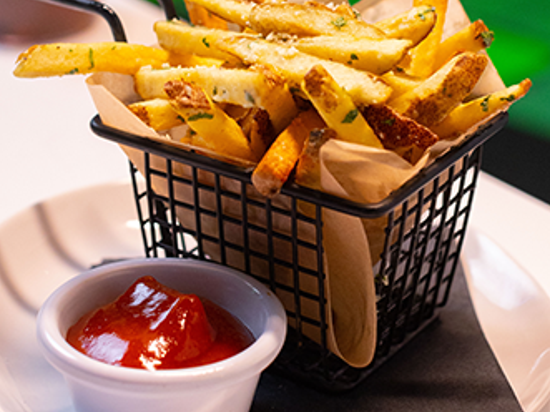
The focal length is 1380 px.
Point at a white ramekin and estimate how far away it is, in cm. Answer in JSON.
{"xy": [163, 394], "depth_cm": 36.8}
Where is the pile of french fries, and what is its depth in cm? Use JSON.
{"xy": [294, 73], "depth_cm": 38.8}
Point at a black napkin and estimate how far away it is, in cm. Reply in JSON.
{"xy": [374, 409], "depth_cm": 41.2}
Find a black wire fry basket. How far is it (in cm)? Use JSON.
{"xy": [289, 216], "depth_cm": 41.2}
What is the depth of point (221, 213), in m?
0.425
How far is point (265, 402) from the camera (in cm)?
41.7
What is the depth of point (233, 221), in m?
0.424
